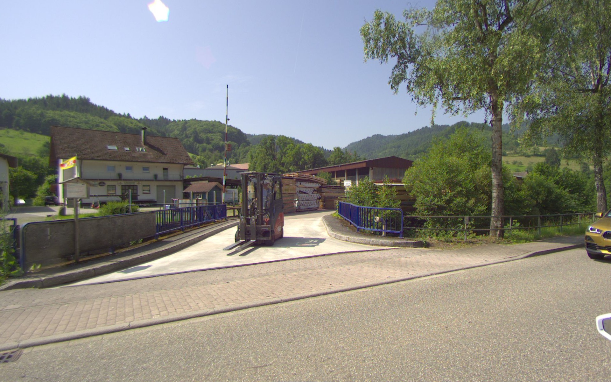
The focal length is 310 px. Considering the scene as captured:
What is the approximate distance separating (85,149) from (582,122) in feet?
173

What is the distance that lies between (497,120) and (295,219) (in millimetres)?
10811

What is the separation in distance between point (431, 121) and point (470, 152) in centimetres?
1661

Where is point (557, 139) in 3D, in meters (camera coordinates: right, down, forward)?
(15.73, -3.27, 19.75)

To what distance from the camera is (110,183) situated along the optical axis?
45.6 m

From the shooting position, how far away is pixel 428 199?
25.3 metres

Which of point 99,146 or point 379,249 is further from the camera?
point 99,146

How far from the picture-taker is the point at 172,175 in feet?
167

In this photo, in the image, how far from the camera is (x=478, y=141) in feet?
83.8

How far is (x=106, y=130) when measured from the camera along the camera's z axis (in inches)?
1947

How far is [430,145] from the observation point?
27692 mm

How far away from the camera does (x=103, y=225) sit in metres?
7.63

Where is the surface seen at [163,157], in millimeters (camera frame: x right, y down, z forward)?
(-22805, -5468, 49558)

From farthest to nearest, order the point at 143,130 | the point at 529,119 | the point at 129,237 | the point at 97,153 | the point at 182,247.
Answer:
the point at 143,130 > the point at 97,153 > the point at 529,119 > the point at 182,247 > the point at 129,237

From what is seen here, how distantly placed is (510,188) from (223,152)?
82.9ft

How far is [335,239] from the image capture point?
33.3ft

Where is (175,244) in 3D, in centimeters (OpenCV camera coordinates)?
(-380, 141, 902)

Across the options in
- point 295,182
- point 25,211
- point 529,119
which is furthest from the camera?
point 25,211

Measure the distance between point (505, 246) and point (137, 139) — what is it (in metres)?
54.3

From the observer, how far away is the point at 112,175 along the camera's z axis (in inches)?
1782

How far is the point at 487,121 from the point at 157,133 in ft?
181

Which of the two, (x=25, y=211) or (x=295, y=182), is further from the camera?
(x=25, y=211)

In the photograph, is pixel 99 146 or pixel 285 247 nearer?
pixel 285 247
